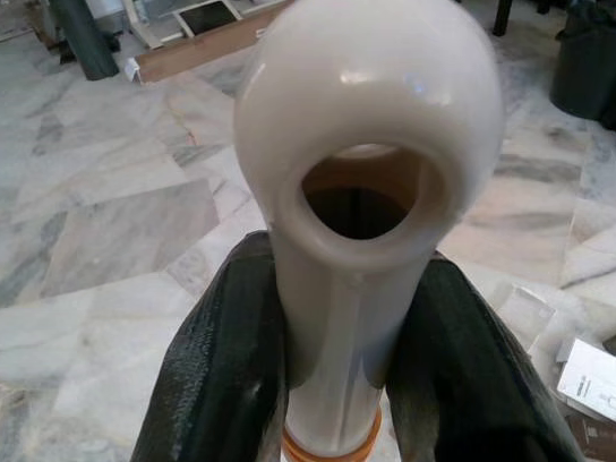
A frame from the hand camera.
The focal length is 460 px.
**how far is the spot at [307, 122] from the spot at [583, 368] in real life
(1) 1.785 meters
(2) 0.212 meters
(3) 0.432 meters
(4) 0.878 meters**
(4) 0.878 meters

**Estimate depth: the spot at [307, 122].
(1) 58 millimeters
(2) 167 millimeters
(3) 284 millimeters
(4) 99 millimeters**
(1) 58 millimeters

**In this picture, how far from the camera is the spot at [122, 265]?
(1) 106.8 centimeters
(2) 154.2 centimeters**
(1) 106.8 centimeters

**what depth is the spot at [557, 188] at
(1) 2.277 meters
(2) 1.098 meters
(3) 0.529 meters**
(2) 1.098 meters

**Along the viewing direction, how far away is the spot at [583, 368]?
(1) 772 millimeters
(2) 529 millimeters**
(1) 772 millimeters

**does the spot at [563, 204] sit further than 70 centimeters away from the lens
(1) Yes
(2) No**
(1) Yes

